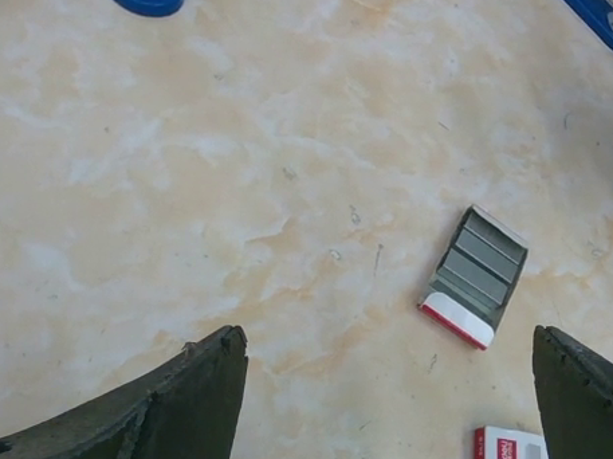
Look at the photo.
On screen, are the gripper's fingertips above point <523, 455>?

yes

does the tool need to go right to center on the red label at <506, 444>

yes

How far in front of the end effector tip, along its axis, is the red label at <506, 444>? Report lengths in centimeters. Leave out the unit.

2.5

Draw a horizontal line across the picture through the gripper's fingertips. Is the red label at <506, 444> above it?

no

